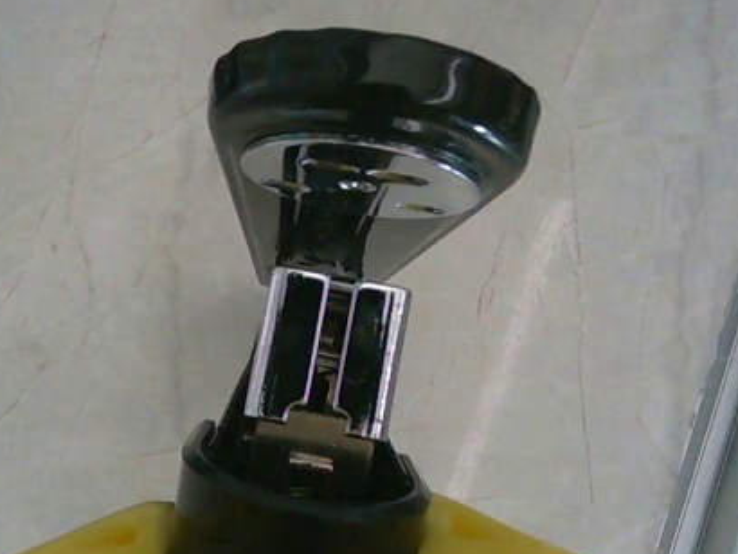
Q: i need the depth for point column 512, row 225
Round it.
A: 27 cm.
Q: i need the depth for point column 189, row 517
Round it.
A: 7 cm.
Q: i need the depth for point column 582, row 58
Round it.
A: 29 cm.
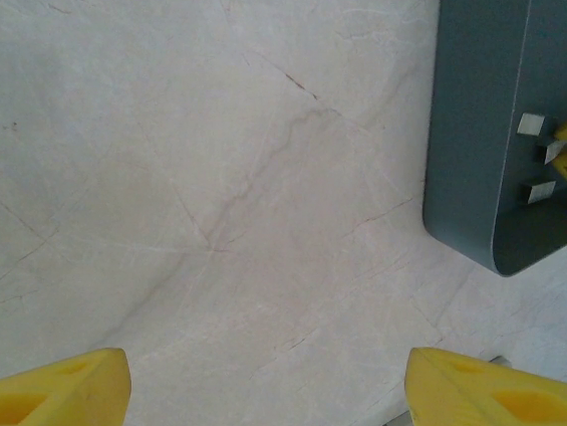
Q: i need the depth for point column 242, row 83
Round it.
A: 13 cm.
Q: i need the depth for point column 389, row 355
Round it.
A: 23 cm.
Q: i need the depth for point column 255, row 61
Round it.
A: 13 cm.
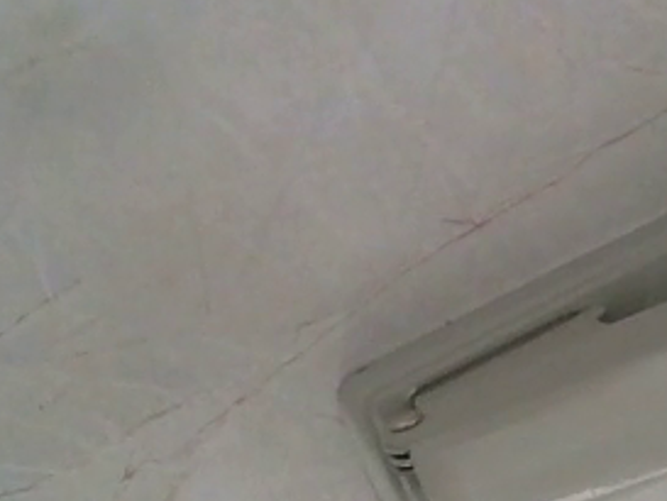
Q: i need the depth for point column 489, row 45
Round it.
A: 17 cm.
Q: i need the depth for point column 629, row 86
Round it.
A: 18 cm.
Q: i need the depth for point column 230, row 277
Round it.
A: 17 cm.
